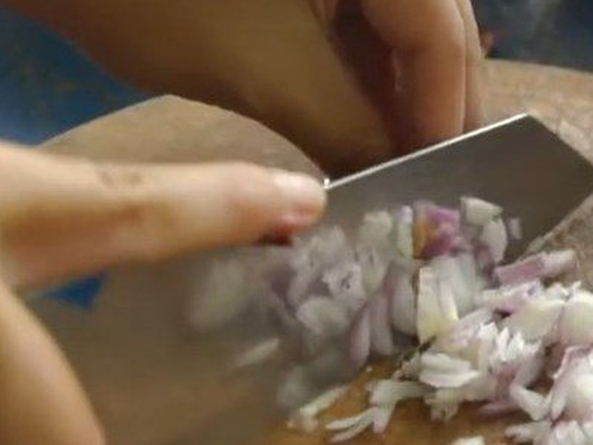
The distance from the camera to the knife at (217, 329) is 0.49 metres.
